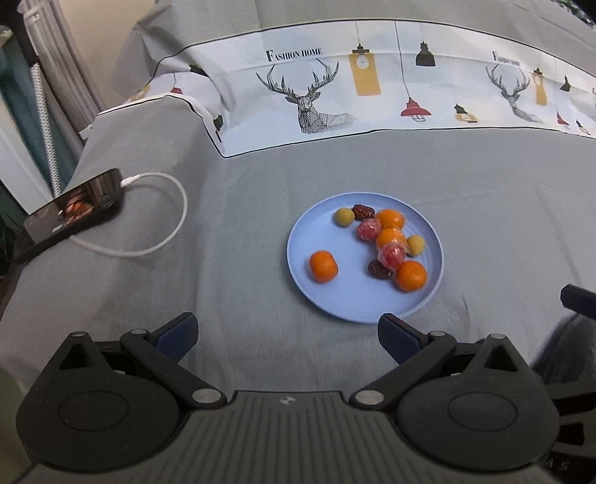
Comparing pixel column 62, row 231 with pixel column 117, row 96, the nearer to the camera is pixel column 62, row 231.
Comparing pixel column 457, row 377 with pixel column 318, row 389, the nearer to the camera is pixel column 457, row 377.
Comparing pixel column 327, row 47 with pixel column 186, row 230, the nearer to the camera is pixel column 186, row 230.
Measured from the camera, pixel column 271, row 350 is 29.3 cm away.
